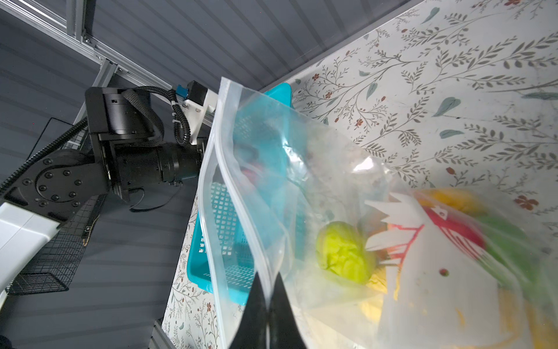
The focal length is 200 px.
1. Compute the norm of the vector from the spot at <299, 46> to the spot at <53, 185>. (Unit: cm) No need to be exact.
53 cm
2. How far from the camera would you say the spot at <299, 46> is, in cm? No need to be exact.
51 cm
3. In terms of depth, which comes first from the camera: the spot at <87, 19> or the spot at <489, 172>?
The spot at <489, 172>
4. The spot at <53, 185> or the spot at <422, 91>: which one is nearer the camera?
The spot at <53, 185>
